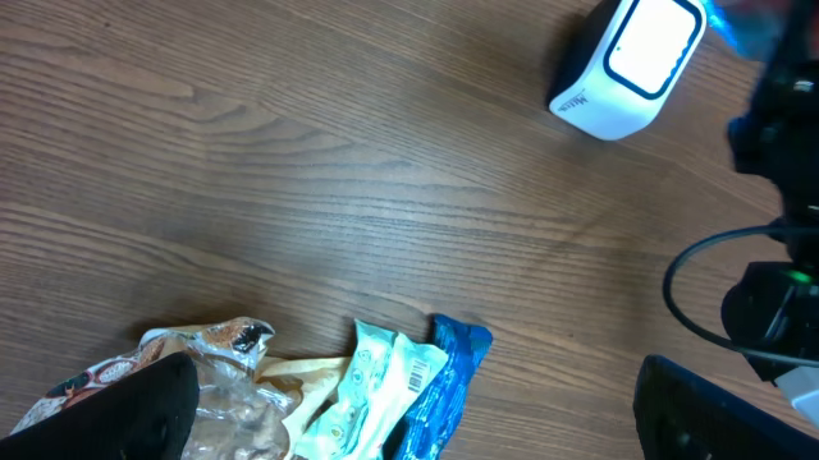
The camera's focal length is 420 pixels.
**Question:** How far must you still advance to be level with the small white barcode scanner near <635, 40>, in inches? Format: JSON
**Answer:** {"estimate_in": 13.1}

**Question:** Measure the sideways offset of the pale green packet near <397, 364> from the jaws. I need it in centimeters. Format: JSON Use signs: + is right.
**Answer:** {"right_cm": -1.0}

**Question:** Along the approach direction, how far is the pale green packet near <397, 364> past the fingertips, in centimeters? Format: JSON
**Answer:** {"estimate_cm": 17.6}

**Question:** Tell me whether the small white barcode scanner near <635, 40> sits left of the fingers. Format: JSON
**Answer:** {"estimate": false}

